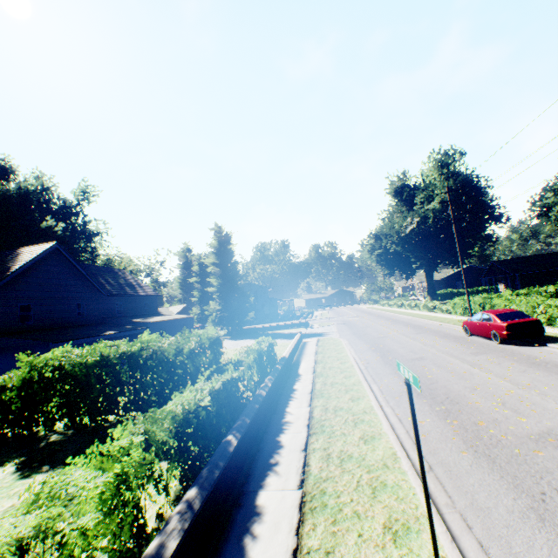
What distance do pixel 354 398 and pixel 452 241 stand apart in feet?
134

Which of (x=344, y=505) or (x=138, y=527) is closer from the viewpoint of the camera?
(x=138, y=527)

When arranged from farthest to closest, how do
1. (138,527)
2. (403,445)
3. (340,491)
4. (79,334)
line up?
1. (79,334)
2. (403,445)
3. (340,491)
4. (138,527)

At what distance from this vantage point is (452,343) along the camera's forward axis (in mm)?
16125

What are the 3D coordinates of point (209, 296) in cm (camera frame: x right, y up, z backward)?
(-1390, -341, -5594)

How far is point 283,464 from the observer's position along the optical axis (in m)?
6.03

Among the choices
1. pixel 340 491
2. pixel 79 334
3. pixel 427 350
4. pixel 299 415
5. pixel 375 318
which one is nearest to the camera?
pixel 340 491

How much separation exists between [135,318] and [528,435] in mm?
31442

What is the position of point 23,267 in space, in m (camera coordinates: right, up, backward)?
(-19.41, 0.90, -21.23)

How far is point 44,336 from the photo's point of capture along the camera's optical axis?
19250mm

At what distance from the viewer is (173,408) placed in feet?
19.5

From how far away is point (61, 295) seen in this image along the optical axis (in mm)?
24422

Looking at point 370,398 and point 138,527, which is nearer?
point 138,527

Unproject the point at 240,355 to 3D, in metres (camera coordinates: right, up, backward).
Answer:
(-1.60, -3.14, -11.48)

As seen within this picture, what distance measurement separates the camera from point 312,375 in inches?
508

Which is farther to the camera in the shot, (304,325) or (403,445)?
(304,325)

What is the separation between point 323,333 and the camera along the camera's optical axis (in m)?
28.2

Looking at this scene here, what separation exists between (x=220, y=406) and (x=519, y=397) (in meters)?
8.45

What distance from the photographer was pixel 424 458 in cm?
579

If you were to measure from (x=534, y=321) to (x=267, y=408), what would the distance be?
1411 cm

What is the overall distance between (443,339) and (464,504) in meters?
15.2

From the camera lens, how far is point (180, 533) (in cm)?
357

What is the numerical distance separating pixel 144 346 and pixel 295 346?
11215mm
